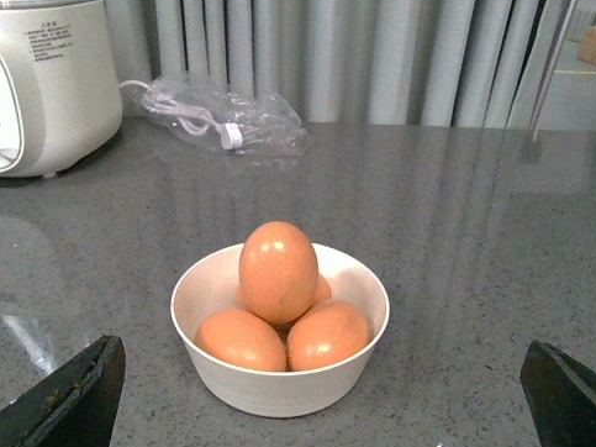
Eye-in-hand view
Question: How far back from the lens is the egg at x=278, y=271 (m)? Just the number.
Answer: 0.249

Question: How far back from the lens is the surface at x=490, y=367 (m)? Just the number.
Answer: 0.295

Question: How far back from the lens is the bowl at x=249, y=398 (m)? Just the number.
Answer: 0.241

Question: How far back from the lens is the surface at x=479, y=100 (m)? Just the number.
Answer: 0.717

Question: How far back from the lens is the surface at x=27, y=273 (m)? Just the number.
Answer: 0.361

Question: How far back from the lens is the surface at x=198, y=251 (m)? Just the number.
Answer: 0.400

